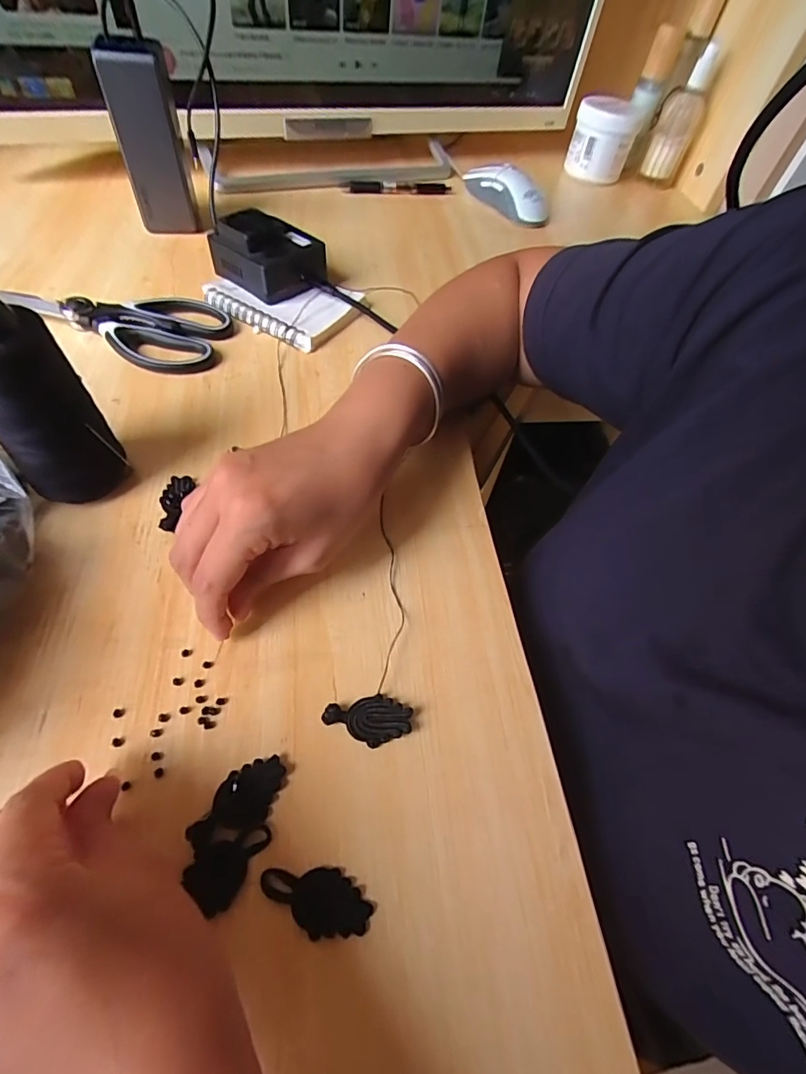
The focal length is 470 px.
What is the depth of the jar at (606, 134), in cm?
65.6
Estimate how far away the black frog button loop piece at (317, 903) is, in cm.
18.7
